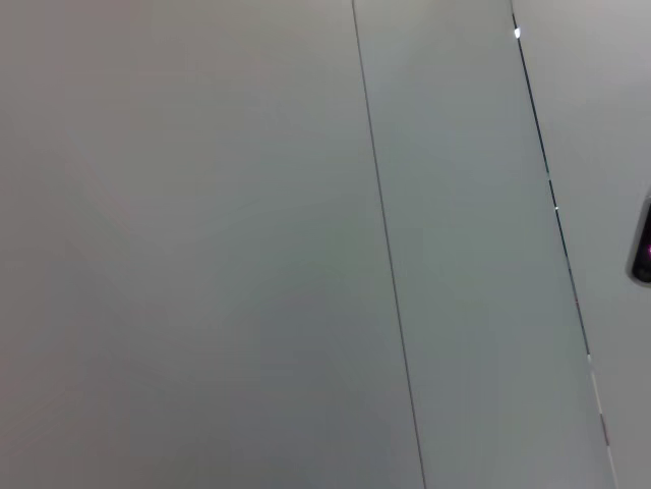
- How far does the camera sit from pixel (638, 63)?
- From the lens, pixel (638, 63) is about 83.0 centimeters away.
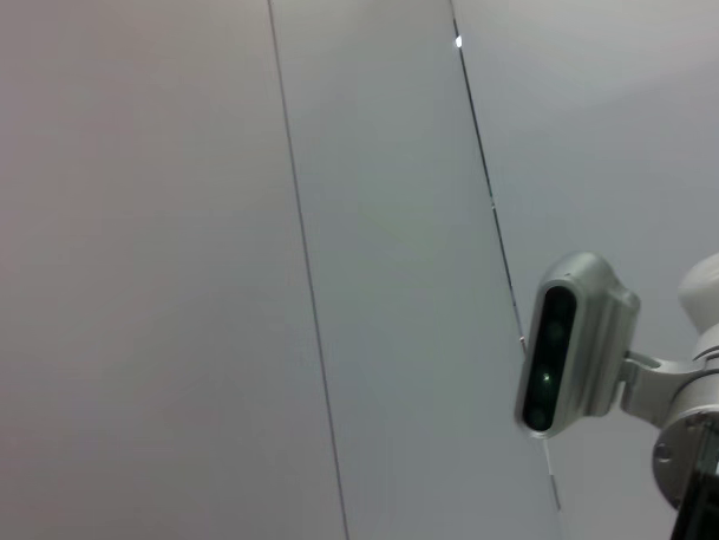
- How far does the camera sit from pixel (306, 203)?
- From the lens, pixel (306, 203) is about 68.6 centimeters away.
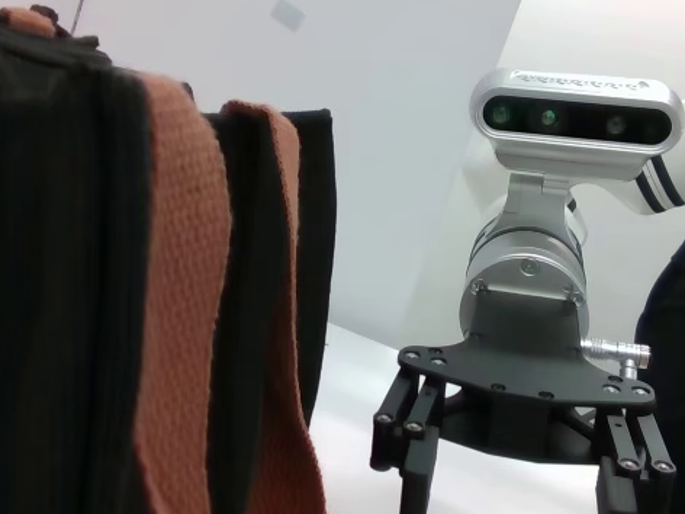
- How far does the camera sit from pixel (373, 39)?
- From the lens, pixel (373, 39) is about 82.7 centimeters away.
